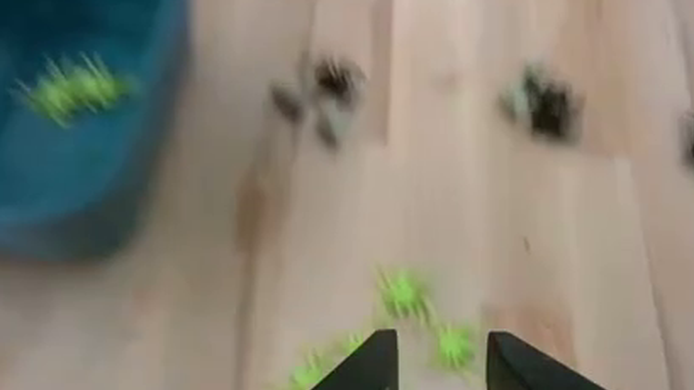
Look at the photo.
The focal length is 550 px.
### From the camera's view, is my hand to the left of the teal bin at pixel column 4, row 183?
No.

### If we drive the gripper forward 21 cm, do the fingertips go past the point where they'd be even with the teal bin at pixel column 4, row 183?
Yes.

